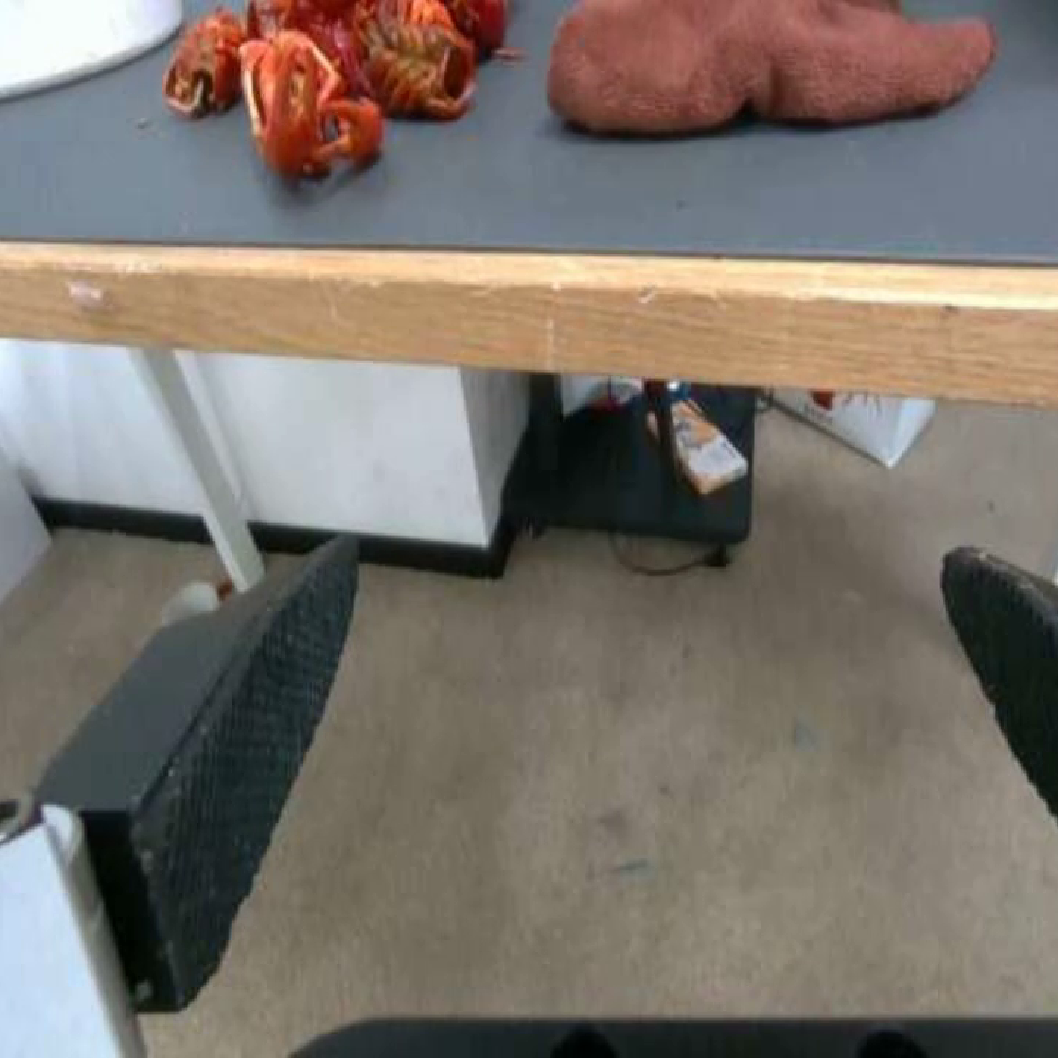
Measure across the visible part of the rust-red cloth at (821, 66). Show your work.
Physical size ~ 15.3 cm
Endpoints: (550, 66), (988, 66)
Apparent size = 988 - 550 = 438 px
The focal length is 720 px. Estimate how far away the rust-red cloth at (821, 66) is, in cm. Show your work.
Depth = focal length * physical size / apparent size = 720 * 15.3 / 438 = 25.2 cm
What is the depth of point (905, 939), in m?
0.82
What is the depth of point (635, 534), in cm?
118.1
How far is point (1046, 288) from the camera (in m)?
0.17
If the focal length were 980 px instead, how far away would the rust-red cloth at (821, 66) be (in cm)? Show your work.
Depth = focal length * physical size / apparent size = 980 * 15.3 / 438 = 34.2 cm
